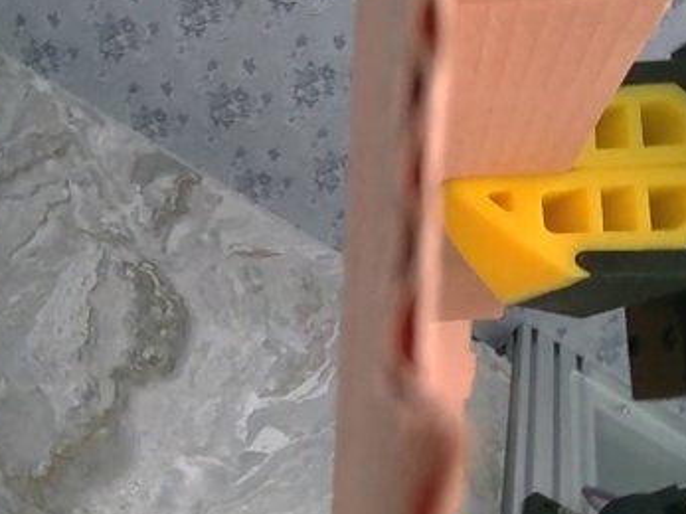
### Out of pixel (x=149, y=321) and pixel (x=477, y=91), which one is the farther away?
pixel (x=149, y=321)

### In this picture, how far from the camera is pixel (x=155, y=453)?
19.4 inches

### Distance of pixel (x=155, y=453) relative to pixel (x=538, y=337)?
18.1 inches

